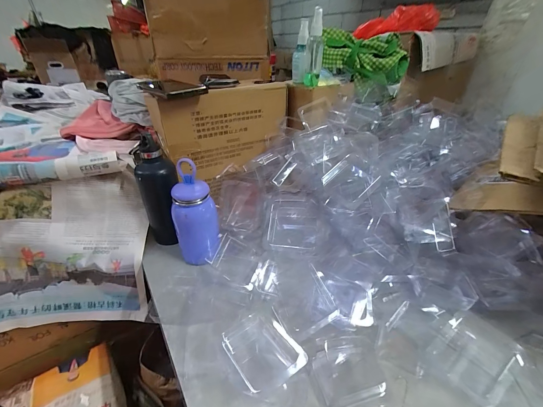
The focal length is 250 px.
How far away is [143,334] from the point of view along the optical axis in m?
0.705

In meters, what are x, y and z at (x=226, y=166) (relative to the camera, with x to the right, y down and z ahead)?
(-0.105, -0.087, 0.587)

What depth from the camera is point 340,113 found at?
0.547 m

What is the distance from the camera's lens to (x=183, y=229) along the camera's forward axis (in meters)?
0.441

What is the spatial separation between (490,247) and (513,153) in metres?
0.174

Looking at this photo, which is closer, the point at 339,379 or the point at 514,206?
the point at 339,379

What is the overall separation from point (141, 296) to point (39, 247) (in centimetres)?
19.9

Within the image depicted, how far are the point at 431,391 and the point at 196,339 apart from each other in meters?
0.305

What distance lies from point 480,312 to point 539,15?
0.790m

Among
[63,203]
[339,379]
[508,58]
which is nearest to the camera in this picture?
[339,379]

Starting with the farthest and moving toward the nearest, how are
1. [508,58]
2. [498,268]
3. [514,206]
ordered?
[508,58], [498,268], [514,206]

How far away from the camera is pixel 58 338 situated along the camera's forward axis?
594 mm

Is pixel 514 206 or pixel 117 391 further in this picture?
pixel 117 391

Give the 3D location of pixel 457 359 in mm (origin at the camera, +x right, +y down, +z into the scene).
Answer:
(245, 204, 329)

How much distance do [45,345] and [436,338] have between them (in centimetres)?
80.2

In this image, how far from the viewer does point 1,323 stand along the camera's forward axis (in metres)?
0.465

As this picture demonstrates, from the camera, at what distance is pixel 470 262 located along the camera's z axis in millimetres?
421

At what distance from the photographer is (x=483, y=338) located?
35.3 centimetres

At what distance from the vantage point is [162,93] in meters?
0.477

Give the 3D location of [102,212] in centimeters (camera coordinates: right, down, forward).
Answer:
(-33.5, 1.8, 49.7)

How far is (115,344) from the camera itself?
68.9 cm

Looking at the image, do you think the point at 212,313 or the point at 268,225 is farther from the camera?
the point at 268,225

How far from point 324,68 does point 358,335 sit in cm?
59.4
